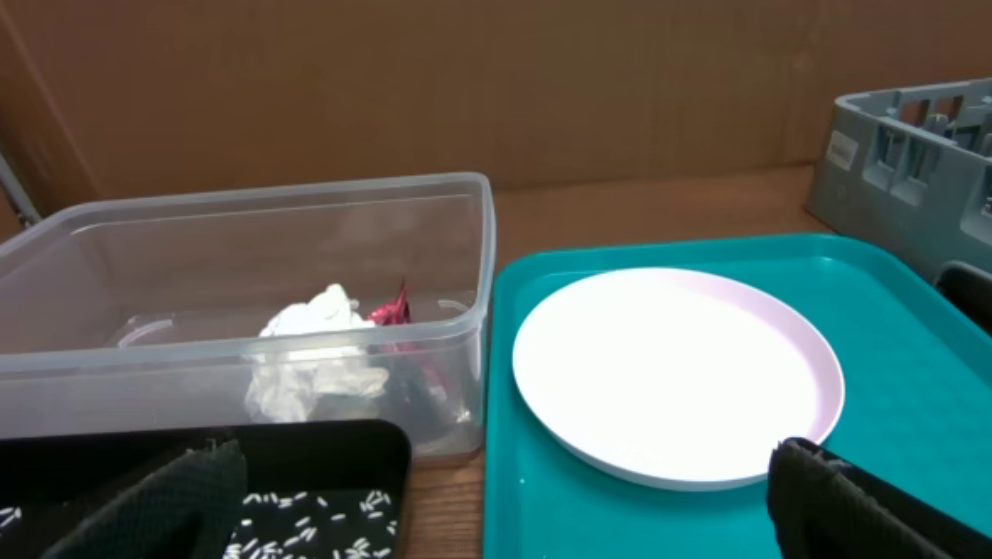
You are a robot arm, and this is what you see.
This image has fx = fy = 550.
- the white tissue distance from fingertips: 185 mm.
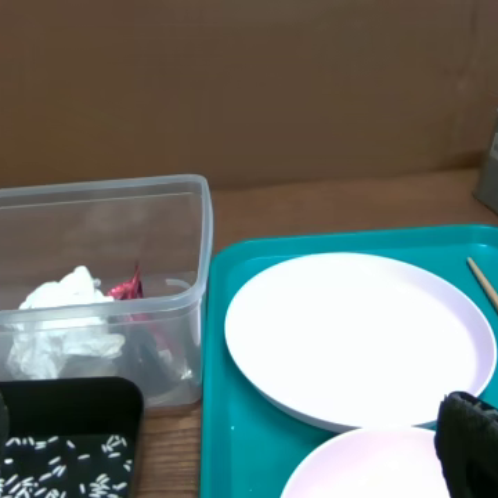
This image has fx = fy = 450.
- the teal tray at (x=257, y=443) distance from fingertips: 197 mm.
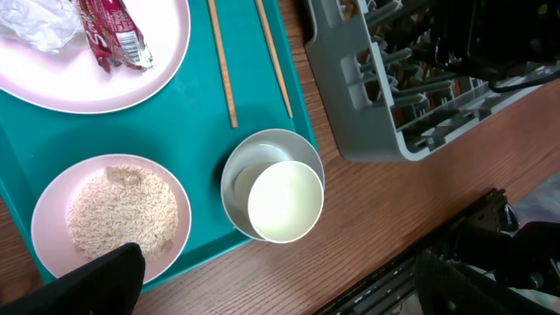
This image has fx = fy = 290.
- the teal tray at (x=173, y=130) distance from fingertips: 243 mm.
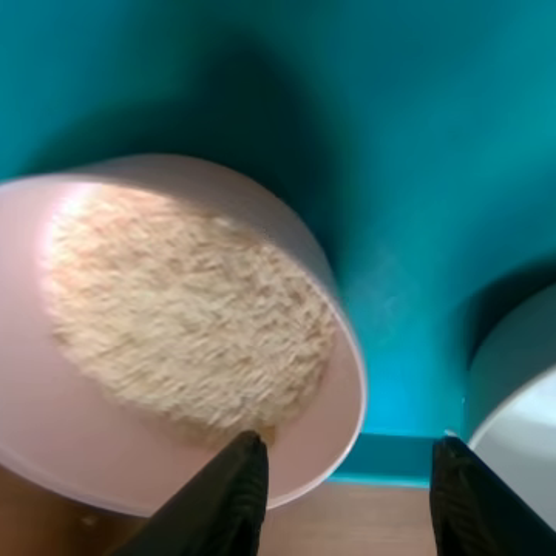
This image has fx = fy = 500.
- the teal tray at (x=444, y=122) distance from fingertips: 93 mm.
